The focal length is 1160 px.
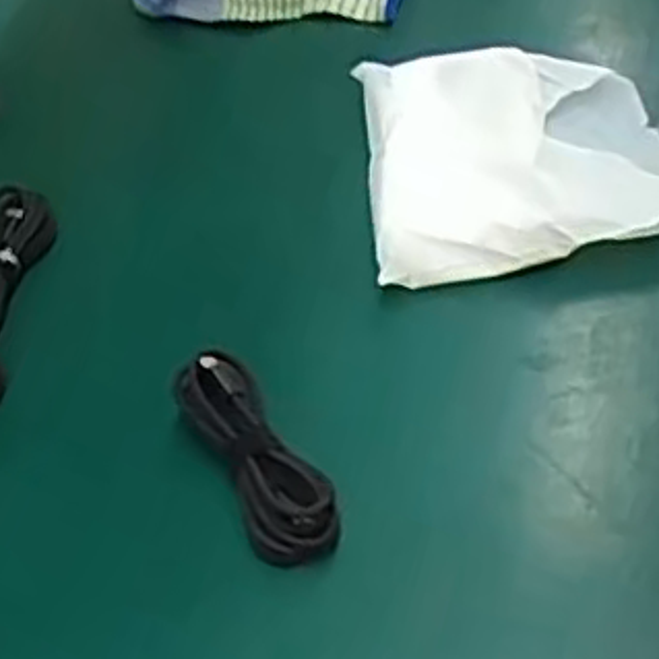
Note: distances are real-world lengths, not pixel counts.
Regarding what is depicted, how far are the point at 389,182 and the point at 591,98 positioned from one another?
14.4cm

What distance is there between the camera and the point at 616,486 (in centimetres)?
47.3

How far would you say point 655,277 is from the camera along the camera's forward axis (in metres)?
0.566

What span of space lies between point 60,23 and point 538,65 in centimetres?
35.0

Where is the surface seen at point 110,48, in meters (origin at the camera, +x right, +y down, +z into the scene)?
(-0.146, -0.188, 0.783)

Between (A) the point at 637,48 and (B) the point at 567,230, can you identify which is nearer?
(B) the point at 567,230

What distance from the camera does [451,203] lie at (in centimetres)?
57.3

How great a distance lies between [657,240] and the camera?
569 mm

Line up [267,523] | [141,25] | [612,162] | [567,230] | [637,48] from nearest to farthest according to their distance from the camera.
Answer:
[267,523], [567,230], [612,162], [637,48], [141,25]

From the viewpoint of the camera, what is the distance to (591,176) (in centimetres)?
59.0

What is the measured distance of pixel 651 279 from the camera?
1.853ft

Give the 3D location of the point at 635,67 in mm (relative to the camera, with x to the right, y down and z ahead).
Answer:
(182, -156, 684)

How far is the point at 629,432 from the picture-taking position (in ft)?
1.593

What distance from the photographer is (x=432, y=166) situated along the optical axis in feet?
1.954

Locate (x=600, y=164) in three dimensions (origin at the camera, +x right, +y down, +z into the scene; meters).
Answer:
(0.142, -0.087, 0.603)

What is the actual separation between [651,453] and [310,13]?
418 millimetres

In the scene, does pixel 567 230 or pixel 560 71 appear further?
pixel 560 71

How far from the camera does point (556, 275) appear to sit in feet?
1.873

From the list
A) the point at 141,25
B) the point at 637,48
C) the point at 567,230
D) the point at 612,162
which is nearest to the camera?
the point at 567,230

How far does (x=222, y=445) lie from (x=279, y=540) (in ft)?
0.182

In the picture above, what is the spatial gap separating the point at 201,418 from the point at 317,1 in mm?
375

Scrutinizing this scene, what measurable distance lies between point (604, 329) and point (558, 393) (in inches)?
1.66

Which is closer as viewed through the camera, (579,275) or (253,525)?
(253,525)
